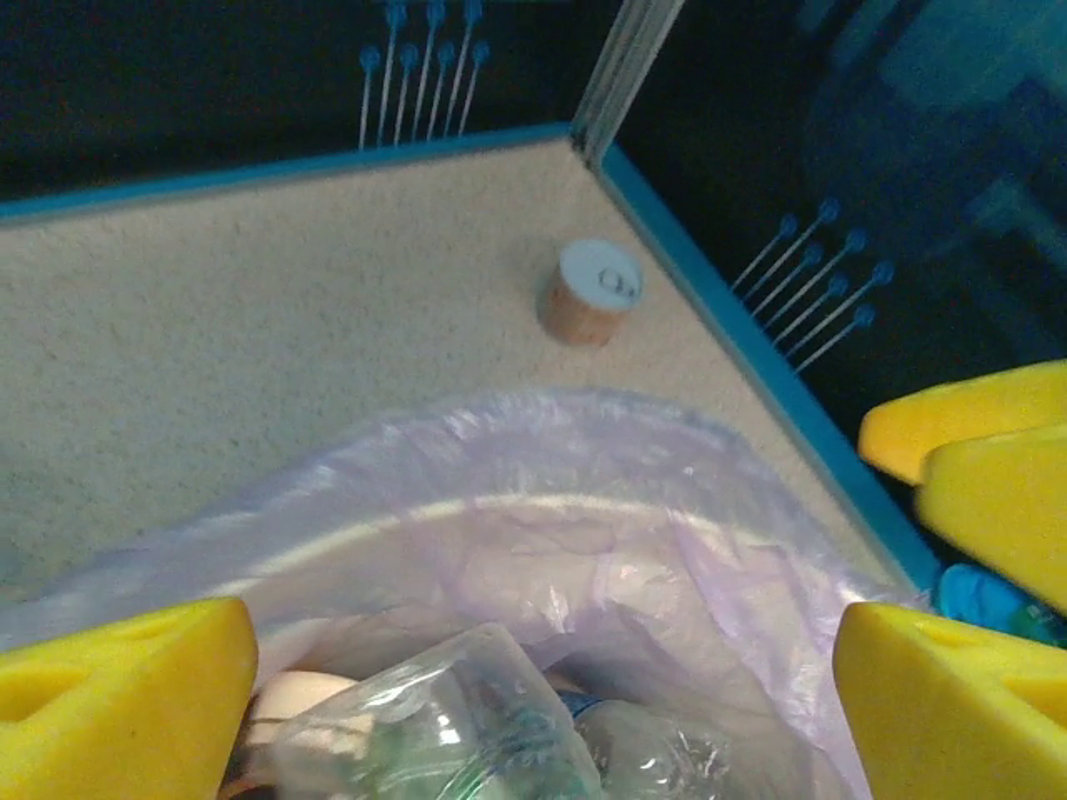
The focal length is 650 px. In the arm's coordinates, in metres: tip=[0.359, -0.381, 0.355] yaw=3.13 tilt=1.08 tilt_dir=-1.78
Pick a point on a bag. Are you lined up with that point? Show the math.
Bag: pixel (552, 500)
Where the gripper would land if it went straight down: (334, 767)
Offset right in the picture ≈ 0.014 m
Offset up in the picture ≈ 0.037 m
Picture right, in the arm's axes = (cos(yaw), sin(yaw)) = (cos(3.13), sin(3.13)) = (-1.000, 0.012)
Picture up, in the arm's axes = (-sin(yaw), cos(yaw)) = (-0.012, -1.000)
Move = offset right × picture right + offset up × picture up = 0.014 × (-1.000, 0.012) + 0.037 × (-0.012, -1.000) = (-0.014, -0.037) m
New position = tip + move = (0.359, -0.381) + (-0.014, -0.037) = (0.345, -0.418) m
Distance to move = √((-0.014)² + (-0.037)²) = 0.040 m
Lined up (within 0.02 m)? 0.040 ≥ 0.02, so no
